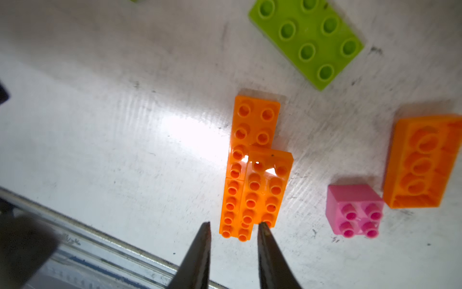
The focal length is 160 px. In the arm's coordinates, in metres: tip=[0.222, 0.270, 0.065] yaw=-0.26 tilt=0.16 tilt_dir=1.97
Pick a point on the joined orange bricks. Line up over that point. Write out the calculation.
Joined orange bricks: at (255, 180)
Where the gripper would land: (240, 194)
Gap right in the image ≈ 0.011 m
Gap up in the image ≈ 0.015 m
Image right, in the arm's axes = (cos(yaw), sin(yaw)) = (cos(-0.26), sin(-0.26)) = (0.966, -0.257)
Image up, in the arm's axes = (-sin(yaw), cos(yaw)) = (0.257, 0.966)
Move = gap right · image right + gap up · image up = 0.011 · (0.966, -0.257) + 0.015 · (0.257, 0.966) = (0.014, 0.012) m
Goal = tip + move = (0.222, 0.270) + (0.014, 0.012) = (0.236, 0.282) m
Length of the move = √(0.014² + 0.012²) = 0.018 m
Lined up to begin with (within 0.02 m)? 0.018 < 0.02, so yes
